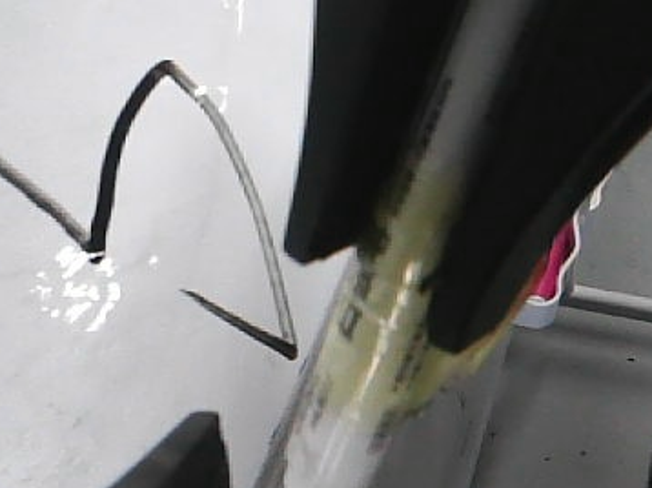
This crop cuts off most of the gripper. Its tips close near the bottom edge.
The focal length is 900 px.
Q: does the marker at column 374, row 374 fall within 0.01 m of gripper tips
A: no
